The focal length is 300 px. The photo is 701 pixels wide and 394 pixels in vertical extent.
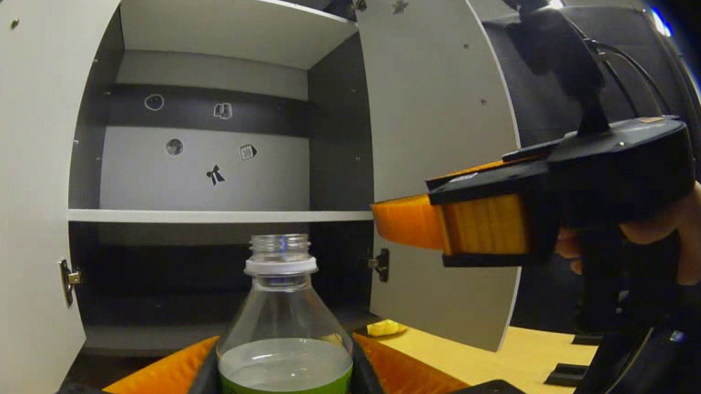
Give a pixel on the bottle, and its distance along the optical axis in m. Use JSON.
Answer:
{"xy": [285, 378], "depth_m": 0.087}

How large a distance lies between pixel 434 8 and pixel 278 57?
17.83 inches

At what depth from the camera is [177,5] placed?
0.37 meters

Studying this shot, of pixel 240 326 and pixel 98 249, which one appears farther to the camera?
pixel 98 249

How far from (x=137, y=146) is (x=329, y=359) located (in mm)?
636

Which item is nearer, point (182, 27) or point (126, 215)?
point (126, 215)

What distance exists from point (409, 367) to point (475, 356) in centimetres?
57.2

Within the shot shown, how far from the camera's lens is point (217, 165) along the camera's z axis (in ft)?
2.00

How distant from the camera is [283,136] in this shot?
0.71 m

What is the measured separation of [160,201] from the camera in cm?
53.3

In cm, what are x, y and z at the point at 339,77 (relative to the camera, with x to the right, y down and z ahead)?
(-1.4, -31.2, 62.5)

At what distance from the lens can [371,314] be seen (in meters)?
0.49

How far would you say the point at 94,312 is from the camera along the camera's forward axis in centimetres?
31.5

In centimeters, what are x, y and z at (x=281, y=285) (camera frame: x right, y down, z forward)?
(-2.6, 4.0, 10.8)

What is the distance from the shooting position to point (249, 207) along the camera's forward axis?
655 mm

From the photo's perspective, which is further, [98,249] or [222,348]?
[98,249]

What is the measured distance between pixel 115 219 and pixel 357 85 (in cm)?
51.7

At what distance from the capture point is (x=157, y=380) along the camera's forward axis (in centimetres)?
7.3
